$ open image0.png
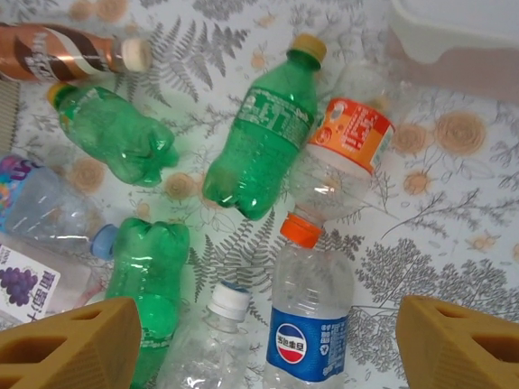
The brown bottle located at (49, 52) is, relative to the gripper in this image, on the left.
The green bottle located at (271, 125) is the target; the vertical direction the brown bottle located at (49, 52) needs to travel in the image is down.
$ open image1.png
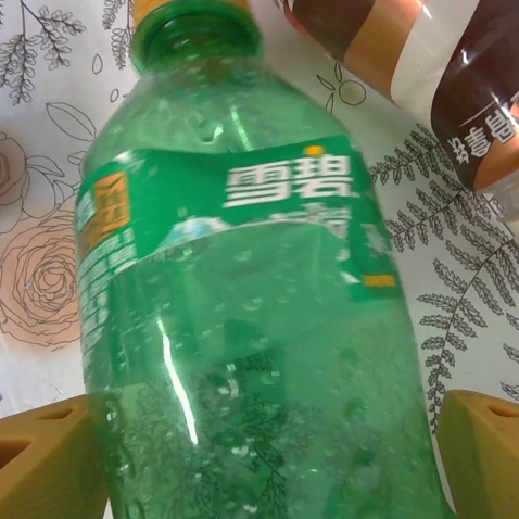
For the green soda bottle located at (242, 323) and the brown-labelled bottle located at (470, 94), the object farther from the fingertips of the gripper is the brown-labelled bottle.
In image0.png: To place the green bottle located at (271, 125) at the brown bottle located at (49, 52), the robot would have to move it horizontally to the left in the image.
